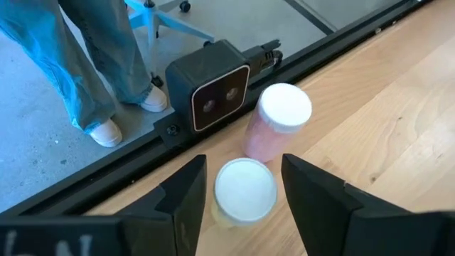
The tool-frame vertical offset from the gripper line to the pink bottle comes out to 2.0 centimeters up.
The pink bottle lies ahead of the gripper tips, along the gripper axis, by 1.3 centimeters.
The lateral move that lines the hand up with the pink bottle is 1.7 centimeters to the right.
